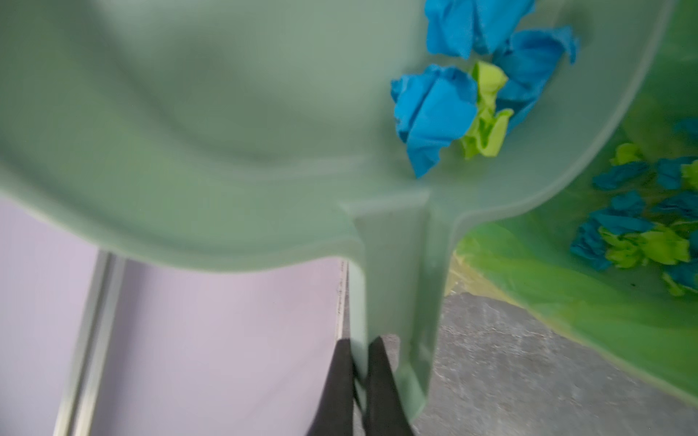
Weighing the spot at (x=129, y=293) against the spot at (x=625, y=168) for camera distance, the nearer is the spot at (x=625, y=168).
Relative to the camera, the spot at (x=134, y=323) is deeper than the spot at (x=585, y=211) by 7 cm.
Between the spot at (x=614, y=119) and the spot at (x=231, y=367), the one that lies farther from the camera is the spot at (x=231, y=367).
